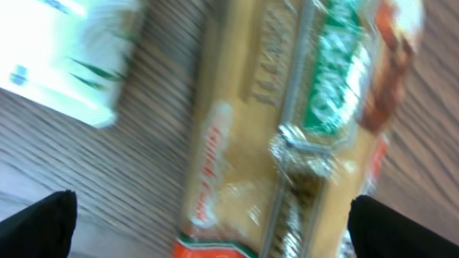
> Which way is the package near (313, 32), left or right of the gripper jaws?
right
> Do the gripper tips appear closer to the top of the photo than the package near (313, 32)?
no
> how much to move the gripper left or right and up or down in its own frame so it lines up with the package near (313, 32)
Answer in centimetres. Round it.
3 centimetres to the right and 5 centimetres up
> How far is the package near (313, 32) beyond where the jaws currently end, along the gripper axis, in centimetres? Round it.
approximately 3 centimetres
